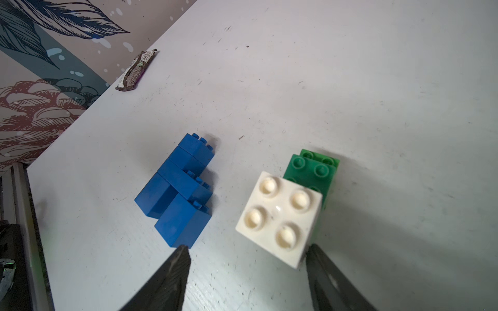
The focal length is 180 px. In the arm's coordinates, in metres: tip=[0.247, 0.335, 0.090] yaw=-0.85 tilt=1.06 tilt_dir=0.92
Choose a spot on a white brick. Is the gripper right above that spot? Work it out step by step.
White brick: at (280, 215)
Going straight down, the gripper lands at: (277, 261)
Gap right in the picture ~ 0.021 m
Gap up in the picture ~ 0.013 m
Picture right, in the arm's axes = (cos(yaw), sin(yaw)) = (cos(-0.85), sin(-0.85)) = (0.660, -0.751)
Picture up, in the arm's axes = (-sin(yaw), cos(yaw)) = (0.751, 0.660)
Move = gap right * picture right + gap up * picture up = 0.021 * (0.660, -0.751) + 0.013 * (0.751, 0.660) = (0.024, -0.007) m
Target = tip + move = (0.247, 0.335) + (0.024, -0.007) = (0.271, 0.328) m
Length of the move = sqrt(0.024**2 + (-0.007)**2) = 0.025 m
Lined up (within 0.02 m)? 0.025 >= 0.02, so no
